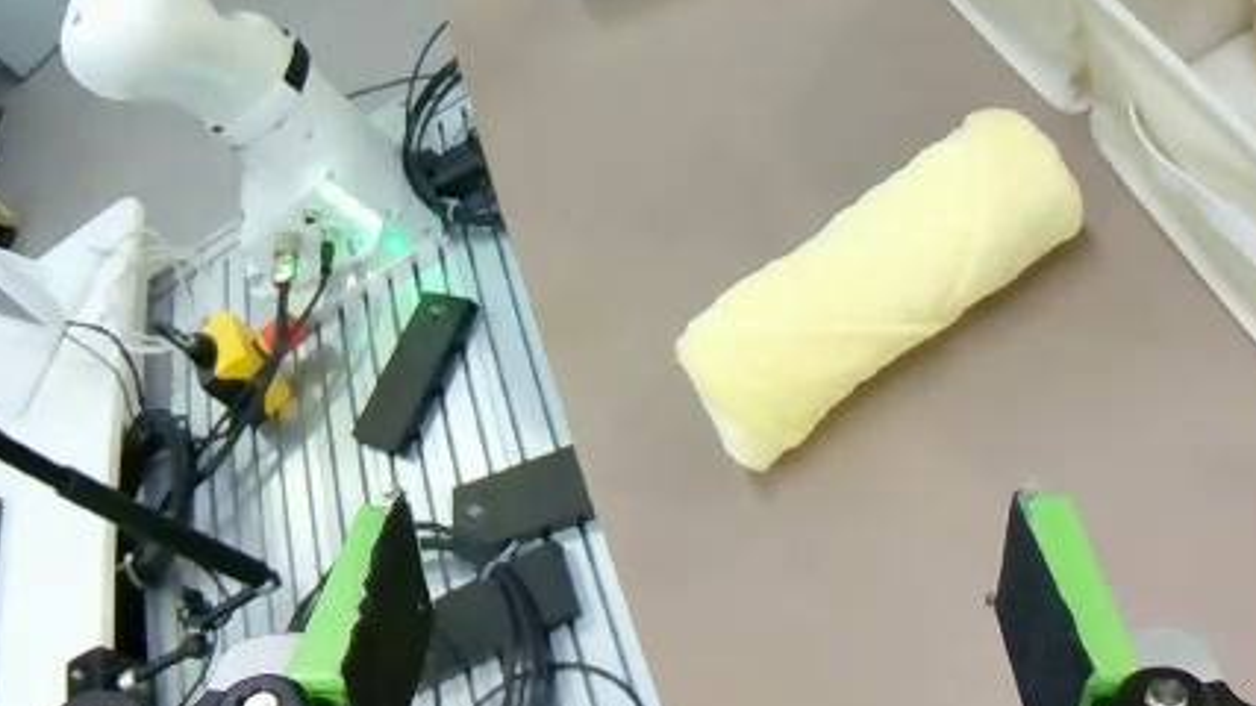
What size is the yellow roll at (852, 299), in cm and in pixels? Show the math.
True size: about 21.8 cm
Endpoints: (707, 410), (1054, 146)
Size in the image = sqrt((1054 - 707)^2 + (410 - 146)^2) = 436 px
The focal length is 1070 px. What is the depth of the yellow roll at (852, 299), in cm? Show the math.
Depth = focal length * true size / size in the image = 1070 * 21.8 / 436 = 53.5 cm
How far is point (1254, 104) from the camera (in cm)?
55.1
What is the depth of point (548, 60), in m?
0.843
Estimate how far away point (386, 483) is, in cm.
85.7
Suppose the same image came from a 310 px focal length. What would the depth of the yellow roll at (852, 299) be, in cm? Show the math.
Depth = focal length * true size / size in the image = 310 * 21.8 / 436 = 15.5 cm
